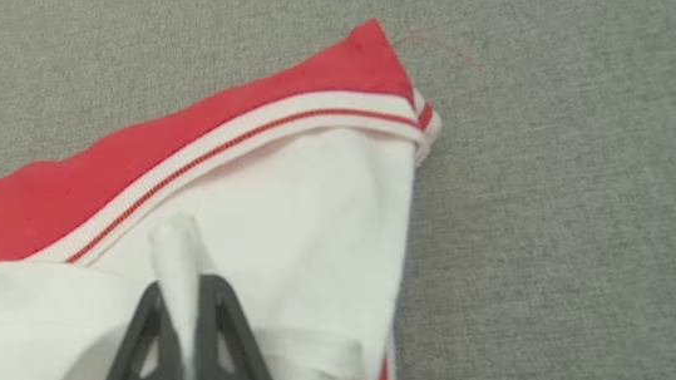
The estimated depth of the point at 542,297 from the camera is 6.8 inches.
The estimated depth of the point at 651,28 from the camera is 8.8 inches.
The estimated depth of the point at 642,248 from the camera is 7.0 inches.
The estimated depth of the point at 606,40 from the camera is 8.8 inches.
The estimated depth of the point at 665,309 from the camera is 6.7 inches.
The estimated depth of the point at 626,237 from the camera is 7.1 inches.
